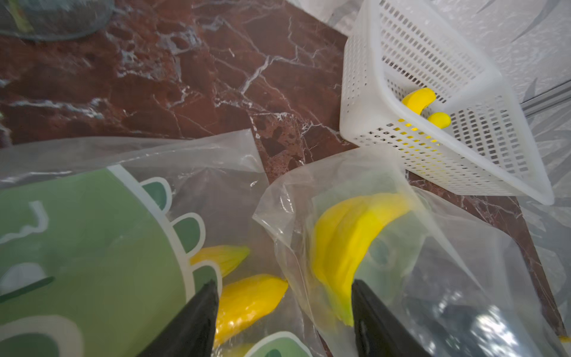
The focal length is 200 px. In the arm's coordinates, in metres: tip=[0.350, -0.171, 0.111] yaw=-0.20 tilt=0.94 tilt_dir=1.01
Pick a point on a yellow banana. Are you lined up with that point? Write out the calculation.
Yellow banana: at (250, 298)
Going straight down, the gripper lands at: (241, 280)
Offset right in the picture ≈ 0.005 m
Offset up in the picture ≈ -0.011 m
Picture right, in the arm's axes = (cos(yaw), sin(yaw)) = (cos(-0.20), sin(-0.20)) = (0.980, -0.199)
Picture up, in the arm's axes = (-sin(yaw), cos(yaw)) = (0.199, 0.980)
Move = offset right · picture right + offset up · picture up = 0.005 · (0.980, -0.199) + (-0.011) · (0.199, 0.980) = (0.003, -0.012) m
Goal = tip + move = (0.350, -0.171) + (0.003, -0.012) = (0.353, -0.183) m
Length of the move = √(0.003² + (-0.012)²) = 0.012 m
Lined up (within 0.02 m)? 0.012 < 0.02, so yes
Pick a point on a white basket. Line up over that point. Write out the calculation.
White basket: at (407, 52)
Going straight down, the gripper lands at: (241, 280)
Offset right in the picture ≈ 0.274 m
Offset up in the picture ≈ 0.349 m
Picture right, in the arm's axes = (cos(yaw), sin(yaw)) = (cos(-0.20), sin(-0.20)) = (0.980, -0.199)
Picture up, in the arm's axes = (-sin(yaw), cos(yaw)) = (0.199, 0.980)
Move = offset right · picture right + offset up · picture up = 0.274 · (0.980, -0.199) + 0.349 · (0.199, 0.980) = (0.338, 0.287) m
Goal = tip + move = (0.350, -0.171) + (0.338, 0.287) = (0.688, 0.116) m
Length of the move = √(0.338² + 0.287²) = 0.443 m
Lined up before moving (within 0.02 m)? 0.443 ≥ 0.02, so no
